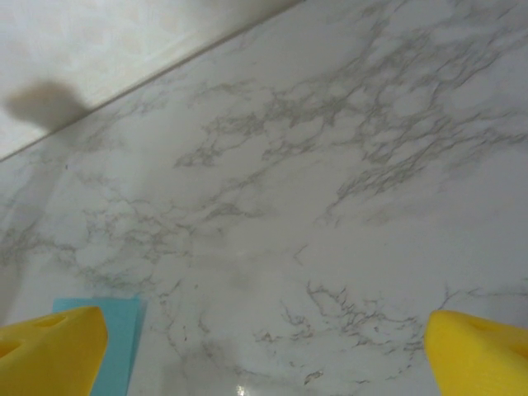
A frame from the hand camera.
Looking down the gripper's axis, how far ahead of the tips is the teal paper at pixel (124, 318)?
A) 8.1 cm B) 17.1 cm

B)

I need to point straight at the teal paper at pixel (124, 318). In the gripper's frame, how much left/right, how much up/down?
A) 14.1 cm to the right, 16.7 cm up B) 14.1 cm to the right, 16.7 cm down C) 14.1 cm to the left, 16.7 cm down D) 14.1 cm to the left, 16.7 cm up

C)

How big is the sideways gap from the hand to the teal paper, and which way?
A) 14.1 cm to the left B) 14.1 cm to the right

A)

